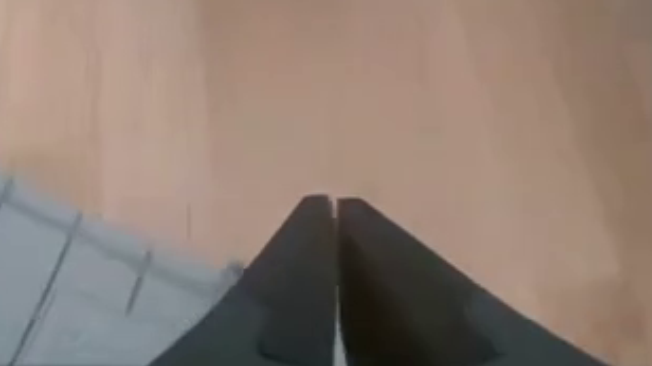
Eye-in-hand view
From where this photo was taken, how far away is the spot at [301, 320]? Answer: 0.067m
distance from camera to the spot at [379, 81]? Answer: 0.345m
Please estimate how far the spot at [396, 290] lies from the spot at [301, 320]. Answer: 0.013m
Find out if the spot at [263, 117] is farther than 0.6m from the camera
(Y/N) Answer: N
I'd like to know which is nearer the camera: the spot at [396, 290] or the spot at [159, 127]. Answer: The spot at [396, 290]
